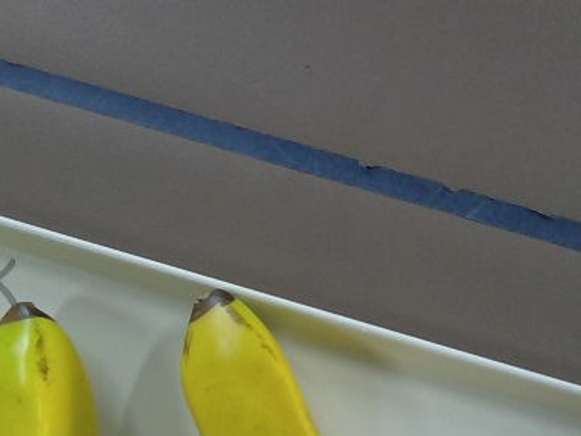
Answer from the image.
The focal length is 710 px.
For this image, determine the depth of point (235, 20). about 0.269 m
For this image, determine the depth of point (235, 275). about 0.242 m
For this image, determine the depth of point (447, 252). about 0.238 m
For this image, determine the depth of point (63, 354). about 0.214 m
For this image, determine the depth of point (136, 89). about 0.264 m
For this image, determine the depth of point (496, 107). about 0.251 m
